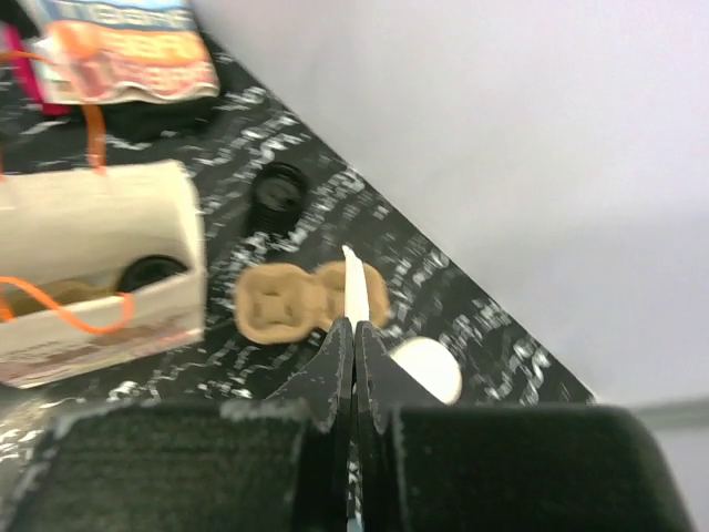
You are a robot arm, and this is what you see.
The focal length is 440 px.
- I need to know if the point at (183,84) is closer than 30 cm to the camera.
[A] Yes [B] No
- B
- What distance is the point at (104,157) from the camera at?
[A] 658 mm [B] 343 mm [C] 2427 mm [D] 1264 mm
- A
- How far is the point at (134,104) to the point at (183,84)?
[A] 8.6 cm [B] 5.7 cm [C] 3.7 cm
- A
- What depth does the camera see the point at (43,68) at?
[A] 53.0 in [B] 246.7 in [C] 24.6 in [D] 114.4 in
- C
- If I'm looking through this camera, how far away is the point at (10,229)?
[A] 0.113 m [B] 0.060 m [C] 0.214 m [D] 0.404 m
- D
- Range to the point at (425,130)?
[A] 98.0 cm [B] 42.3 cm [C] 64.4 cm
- C
